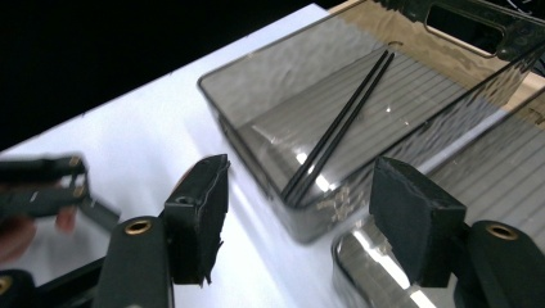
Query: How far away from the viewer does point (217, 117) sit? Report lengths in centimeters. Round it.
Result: roughly 24 centimetres
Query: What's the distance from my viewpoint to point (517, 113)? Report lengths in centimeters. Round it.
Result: roughly 19 centimetres
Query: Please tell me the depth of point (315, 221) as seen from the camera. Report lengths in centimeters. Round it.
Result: roughly 19 centimetres
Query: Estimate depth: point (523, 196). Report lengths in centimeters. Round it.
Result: roughly 22 centimetres
